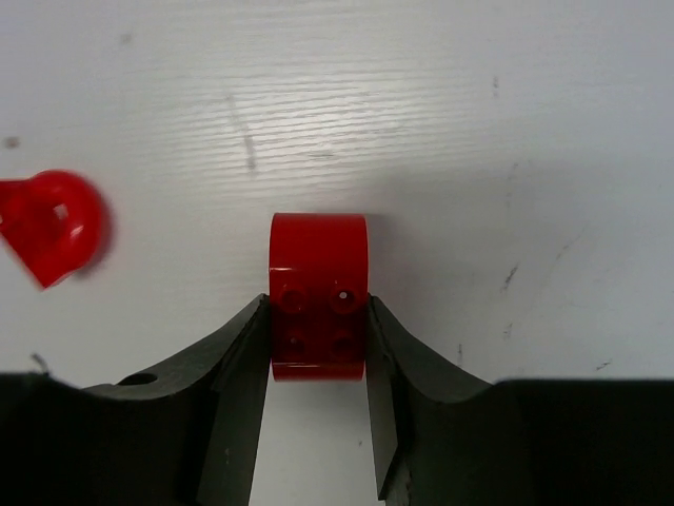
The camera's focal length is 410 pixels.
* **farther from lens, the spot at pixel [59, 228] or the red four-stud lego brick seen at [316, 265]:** The spot at pixel [59, 228].
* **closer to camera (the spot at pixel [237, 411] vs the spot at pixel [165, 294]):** The spot at pixel [237, 411].
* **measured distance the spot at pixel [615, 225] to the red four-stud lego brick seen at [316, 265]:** 0.132 m.
